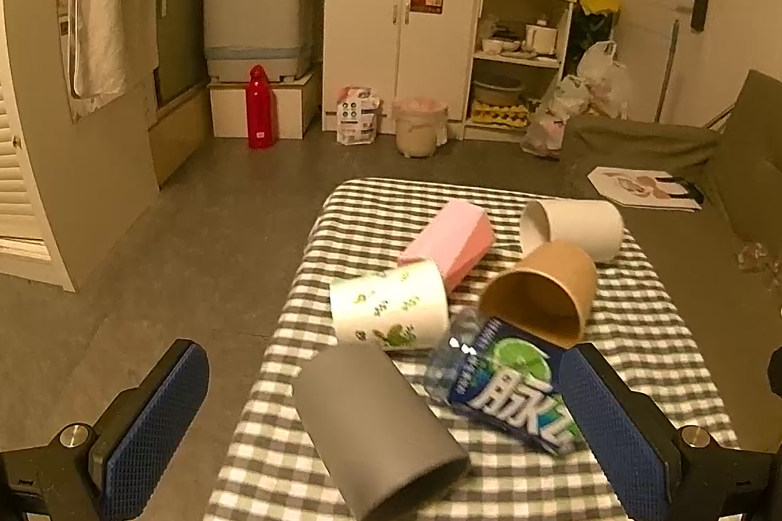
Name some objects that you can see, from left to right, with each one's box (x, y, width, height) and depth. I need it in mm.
1. red bottle: [246, 65, 31, 84]; 1816 mm
2. white cup: [329, 260, 120, 90]; 298 mm
3. small trash can: [393, 97, 55, 60]; 1807 mm
4. brown paper cup: [479, 241, 118, 108]; 353 mm
5. white cup: [519, 199, 105, 63]; 404 mm
6. white cup: [525, 24, 32, 32]; 1953 mm

